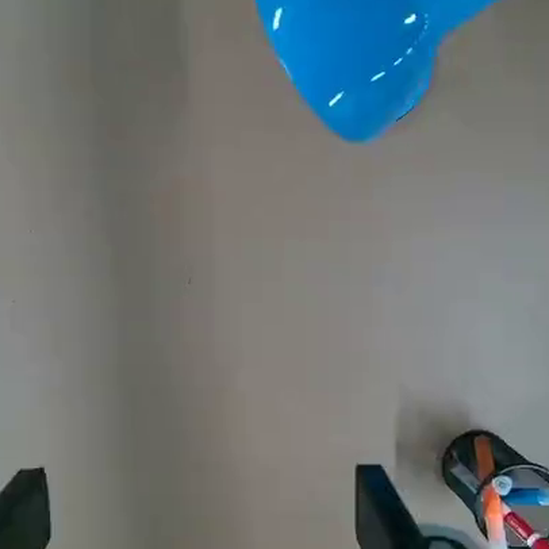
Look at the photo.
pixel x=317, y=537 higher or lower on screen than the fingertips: Lower.
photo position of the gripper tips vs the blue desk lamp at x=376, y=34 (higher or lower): Lower.
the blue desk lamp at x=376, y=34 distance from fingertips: 21.5 centimetres.
